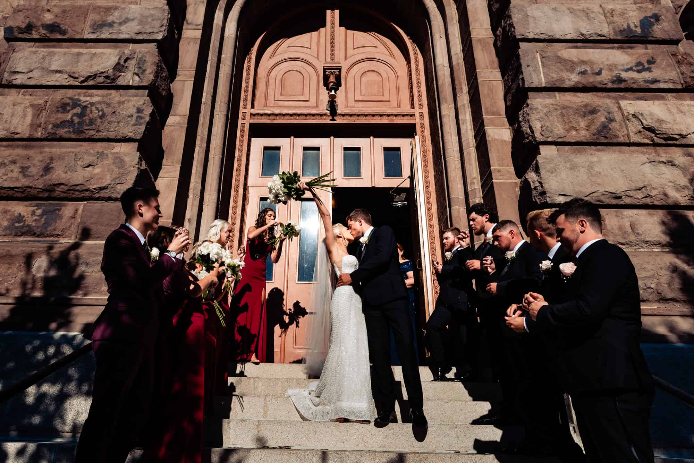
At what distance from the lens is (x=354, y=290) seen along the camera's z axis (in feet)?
15.3

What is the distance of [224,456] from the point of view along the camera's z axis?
3.44 metres

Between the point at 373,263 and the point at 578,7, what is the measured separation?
19.3 ft

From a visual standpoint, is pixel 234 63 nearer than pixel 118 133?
No

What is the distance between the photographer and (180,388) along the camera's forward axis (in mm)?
3617

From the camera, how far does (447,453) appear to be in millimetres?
3537

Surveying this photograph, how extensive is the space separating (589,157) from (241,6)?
7309 millimetres

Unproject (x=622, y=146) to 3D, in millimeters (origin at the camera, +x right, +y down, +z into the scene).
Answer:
(3933, -1213, 5836)

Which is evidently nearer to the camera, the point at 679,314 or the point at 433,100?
the point at 679,314

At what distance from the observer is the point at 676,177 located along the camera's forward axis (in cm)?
554

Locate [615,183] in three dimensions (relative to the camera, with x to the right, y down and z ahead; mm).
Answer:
(3621, -646, 5520)

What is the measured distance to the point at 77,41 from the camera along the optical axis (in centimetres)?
652

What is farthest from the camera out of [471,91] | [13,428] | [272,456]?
[471,91]

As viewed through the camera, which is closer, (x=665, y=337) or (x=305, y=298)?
(x=665, y=337)

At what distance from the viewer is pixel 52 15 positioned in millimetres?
6625

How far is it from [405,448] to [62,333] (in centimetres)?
389

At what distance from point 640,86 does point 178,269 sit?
689 cm

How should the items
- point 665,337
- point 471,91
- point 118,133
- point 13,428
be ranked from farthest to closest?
point 471,91
point 118,133
point 665,337
point 13,428

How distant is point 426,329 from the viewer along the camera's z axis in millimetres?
5879

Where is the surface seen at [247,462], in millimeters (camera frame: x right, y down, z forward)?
(-821, 1899, 3367)

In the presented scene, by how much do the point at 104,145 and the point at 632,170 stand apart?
24.2ft

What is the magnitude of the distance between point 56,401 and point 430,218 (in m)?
6.28

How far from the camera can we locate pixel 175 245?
344 cm
